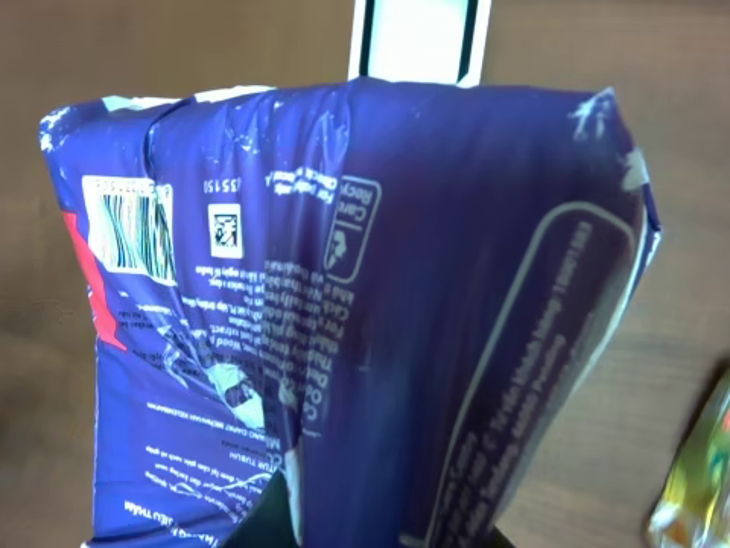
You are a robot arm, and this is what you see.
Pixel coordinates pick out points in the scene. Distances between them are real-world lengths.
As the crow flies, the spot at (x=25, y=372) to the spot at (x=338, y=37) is 394 millimeters.
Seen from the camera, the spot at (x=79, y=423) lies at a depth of 410 millimeters.
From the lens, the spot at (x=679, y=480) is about 325 millimeters away.
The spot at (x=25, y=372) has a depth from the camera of 426 millimeters.
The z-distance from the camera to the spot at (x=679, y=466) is 326 millimeters.
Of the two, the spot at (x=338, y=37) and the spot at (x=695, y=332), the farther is the spot at (x=338, y=37).
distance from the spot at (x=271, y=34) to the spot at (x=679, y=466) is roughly 455 millimeters
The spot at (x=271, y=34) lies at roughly 424 millimeters from the camera.
